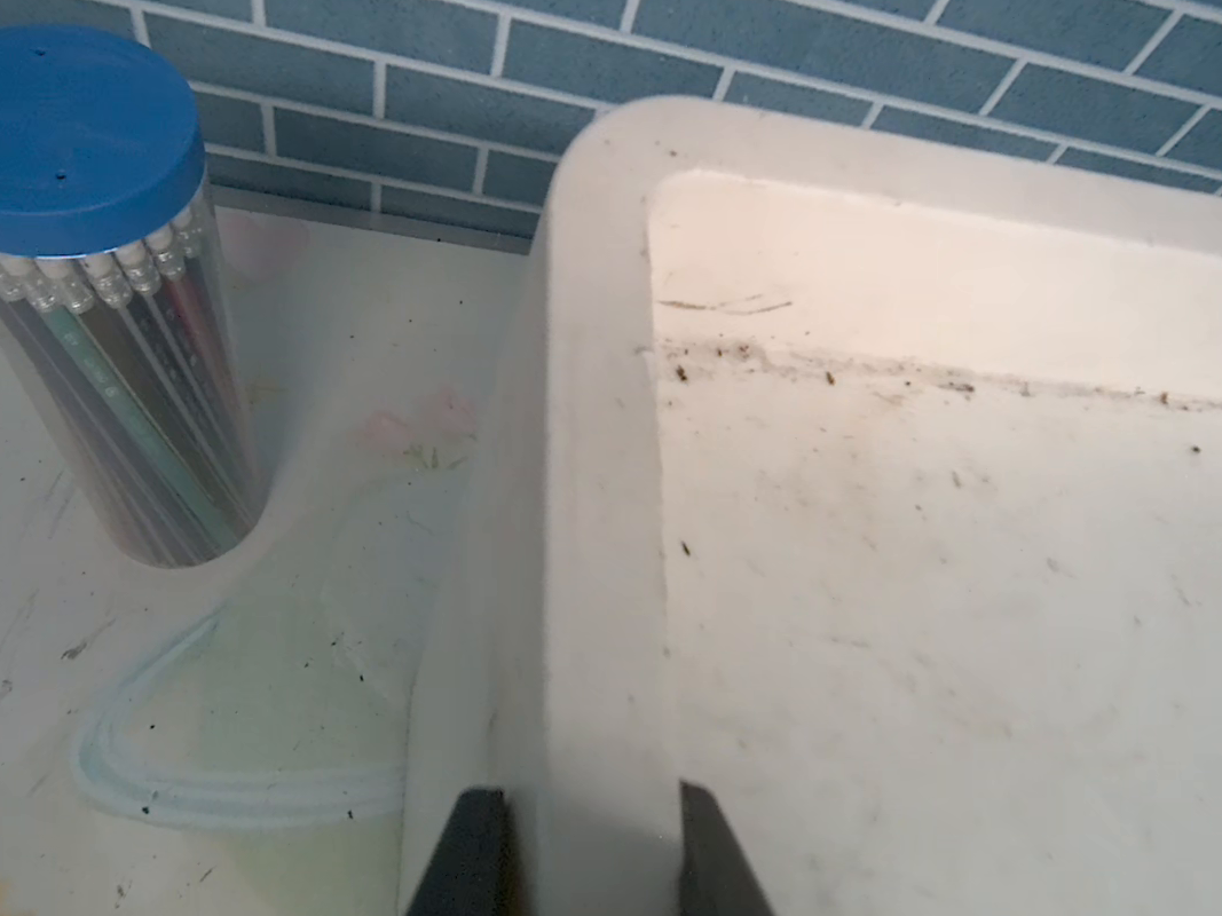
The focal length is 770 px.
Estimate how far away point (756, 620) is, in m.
0.12
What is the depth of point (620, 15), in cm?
39.1
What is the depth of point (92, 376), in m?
0.23
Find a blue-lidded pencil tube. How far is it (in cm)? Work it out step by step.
Location: (46, 124)
Endpoints: (3, 346), (215, 225)
Size in pixels = sqrt((215 - 3)^2 + (346 - 225)^2) = 244 px
Physical size ≈ 6.7 cm
Depth = focal length * physical size / size in pixels = 770 * 6.7 / 244 = 21.1 cm
